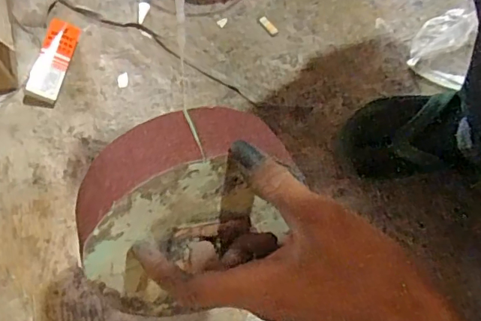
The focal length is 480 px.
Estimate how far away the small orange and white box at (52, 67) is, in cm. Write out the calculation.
Opposite edges: (67, 21), (37, 100)
Real size: about 10.9 cm
Apparent size = sqrt((67 - 37)^2 + (100 - 21)^2) = 85 px
Depth = focal length * real size / apparent size = 480 * 10.9 / 85 = 61.6 cm
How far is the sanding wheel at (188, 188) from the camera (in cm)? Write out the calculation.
Opposite edges: (262, 120), (107, 301)
Real size: about 16.0 cm
Apparent size = sqrt((262 - 107)^2 + (301 - 120)^2) = 238 px
Depth = focal length * real size / apparent size = 480 * 16.0 / 238 = 32.3 cm
